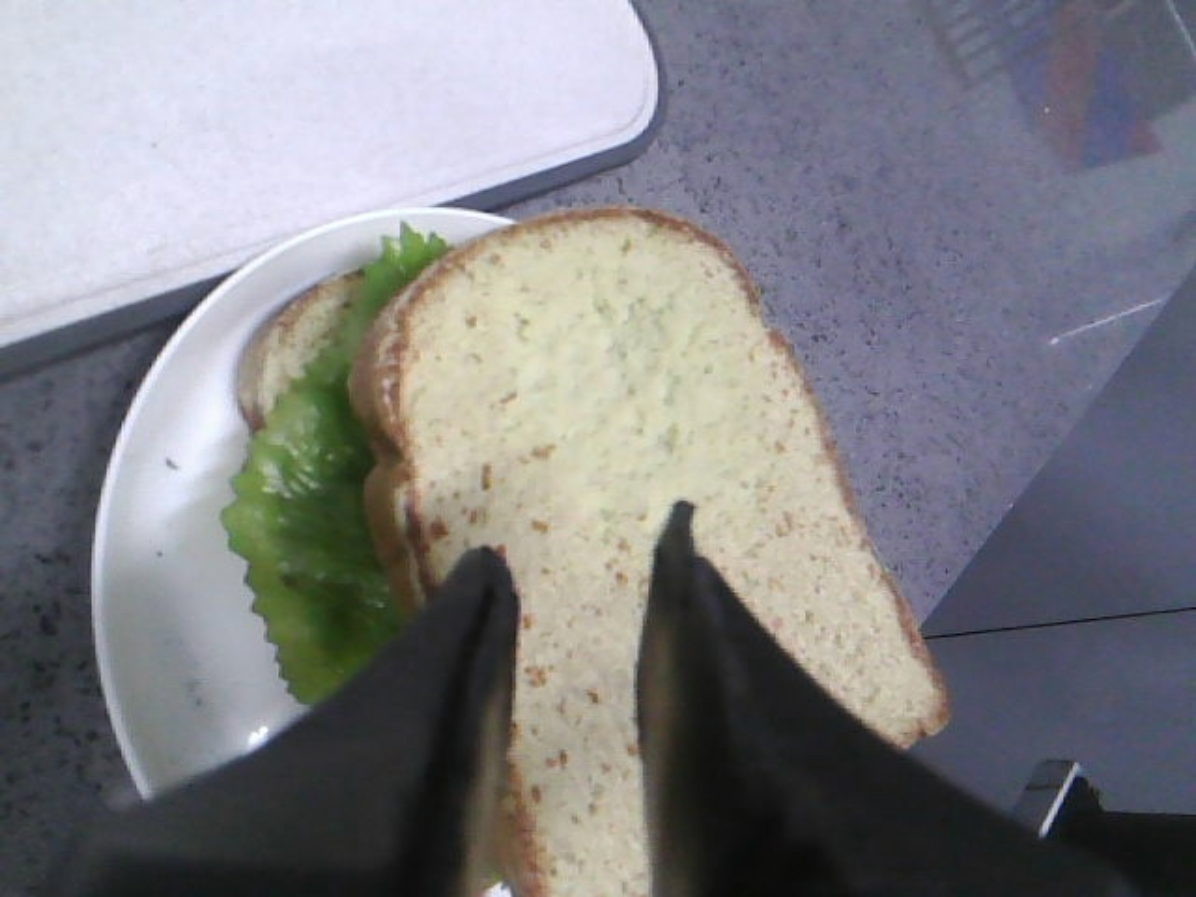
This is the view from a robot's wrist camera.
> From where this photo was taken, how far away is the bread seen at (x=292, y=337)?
approximately 20.3 cm
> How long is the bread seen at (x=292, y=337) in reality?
approximately 3.8 cm
